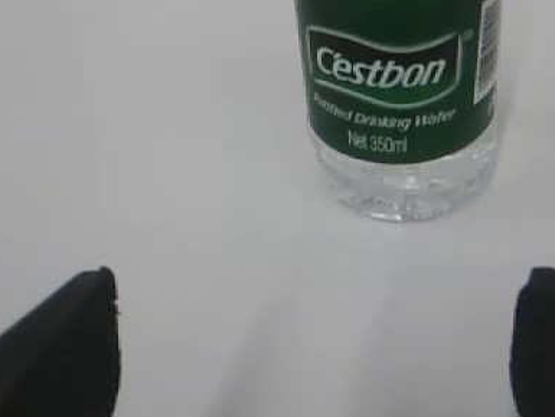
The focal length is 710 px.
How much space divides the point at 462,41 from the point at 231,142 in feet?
0.346

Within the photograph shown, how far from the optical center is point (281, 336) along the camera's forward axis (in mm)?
192

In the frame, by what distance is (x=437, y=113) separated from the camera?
7.46 inches

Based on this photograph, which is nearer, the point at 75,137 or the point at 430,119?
the point at 430,119

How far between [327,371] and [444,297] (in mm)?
38

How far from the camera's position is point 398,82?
182 mm

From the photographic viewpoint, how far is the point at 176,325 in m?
0.201

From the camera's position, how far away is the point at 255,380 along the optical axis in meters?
0.184

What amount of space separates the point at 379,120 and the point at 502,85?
9.0 centimetres

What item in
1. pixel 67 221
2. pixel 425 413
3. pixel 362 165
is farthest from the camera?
pixel 67 221

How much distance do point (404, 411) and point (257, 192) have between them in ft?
0.301

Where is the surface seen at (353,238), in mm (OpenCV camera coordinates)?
(23, 9, 214)

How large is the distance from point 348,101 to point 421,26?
31 millimetres

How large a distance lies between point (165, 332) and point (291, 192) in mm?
62

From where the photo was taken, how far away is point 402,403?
0.565 feet

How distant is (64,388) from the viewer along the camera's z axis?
0.101 m

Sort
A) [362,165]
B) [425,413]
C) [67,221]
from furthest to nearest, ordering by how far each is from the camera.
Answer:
1. [67,221]
2. [362,165]
3. [425,413]

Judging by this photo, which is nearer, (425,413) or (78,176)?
(425,413)

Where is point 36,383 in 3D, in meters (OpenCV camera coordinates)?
(-0.030, 0.021, 0.092)

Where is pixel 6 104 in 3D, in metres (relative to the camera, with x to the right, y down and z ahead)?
(-0.113, -0.044, 0.301)

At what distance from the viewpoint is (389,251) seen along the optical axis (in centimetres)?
20.7

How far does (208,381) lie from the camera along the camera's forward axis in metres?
0.186

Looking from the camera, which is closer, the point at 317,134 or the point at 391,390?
the point at 391,390
